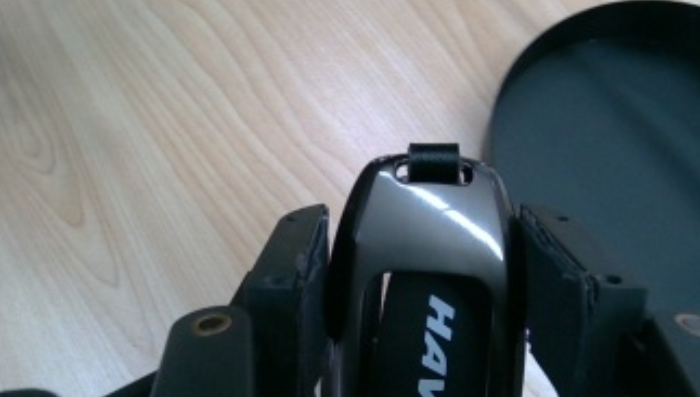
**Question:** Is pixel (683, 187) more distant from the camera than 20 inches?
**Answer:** No.

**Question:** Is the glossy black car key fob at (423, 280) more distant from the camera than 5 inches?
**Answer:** No.

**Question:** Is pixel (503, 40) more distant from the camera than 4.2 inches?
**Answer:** Yes.

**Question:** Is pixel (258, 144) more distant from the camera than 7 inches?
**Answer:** Yes.

